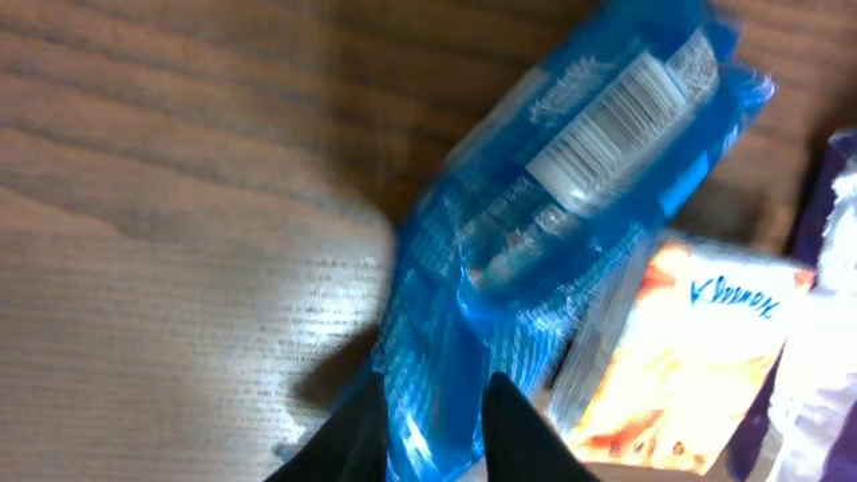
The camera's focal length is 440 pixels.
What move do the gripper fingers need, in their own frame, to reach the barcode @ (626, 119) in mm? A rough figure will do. 44 millimeters to the right, 54 millimeters up, 28 millimeters forward.
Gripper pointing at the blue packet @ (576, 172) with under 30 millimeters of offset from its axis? No.
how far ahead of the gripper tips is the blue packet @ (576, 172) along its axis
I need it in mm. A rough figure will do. 24 millimeters.
